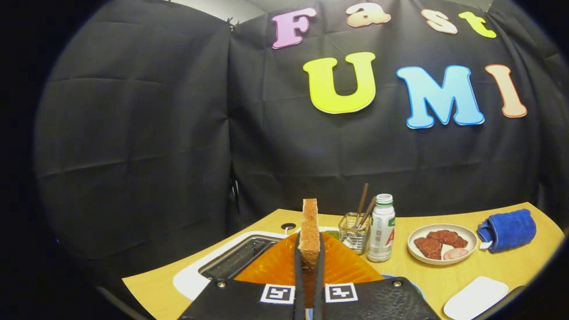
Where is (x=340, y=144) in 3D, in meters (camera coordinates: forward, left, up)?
(0.712, -0.218, 0.071)

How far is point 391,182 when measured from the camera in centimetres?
62.2

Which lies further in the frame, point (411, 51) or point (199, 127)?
point (199, 127)

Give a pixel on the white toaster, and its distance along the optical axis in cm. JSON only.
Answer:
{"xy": [226, 265], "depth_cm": 22.7}

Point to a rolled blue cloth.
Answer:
(507, 229)

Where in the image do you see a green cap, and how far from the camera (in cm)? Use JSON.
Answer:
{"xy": [385, 202], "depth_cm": 33.0}

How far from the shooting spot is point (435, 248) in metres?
0.29

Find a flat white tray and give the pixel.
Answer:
(476,299)

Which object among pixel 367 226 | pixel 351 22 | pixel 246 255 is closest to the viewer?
pixel 246 255

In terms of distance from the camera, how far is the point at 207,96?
2.849 feet

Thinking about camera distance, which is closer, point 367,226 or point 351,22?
point 367,226

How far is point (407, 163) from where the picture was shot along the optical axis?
0.59 meters

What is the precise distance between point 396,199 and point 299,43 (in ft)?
3.17

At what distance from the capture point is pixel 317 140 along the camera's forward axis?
758mm

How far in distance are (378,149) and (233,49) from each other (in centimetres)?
106.4

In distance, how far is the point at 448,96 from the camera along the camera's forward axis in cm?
46.8

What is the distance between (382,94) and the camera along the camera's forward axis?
622 mm

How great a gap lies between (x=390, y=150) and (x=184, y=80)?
3.284ft

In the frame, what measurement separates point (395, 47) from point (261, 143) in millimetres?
817

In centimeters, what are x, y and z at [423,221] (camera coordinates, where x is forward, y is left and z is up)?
(47.0, -46.1, -25.1)

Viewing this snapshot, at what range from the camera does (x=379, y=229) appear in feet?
1.08

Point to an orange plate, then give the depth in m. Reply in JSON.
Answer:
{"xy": [342, 270], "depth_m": 0.081}
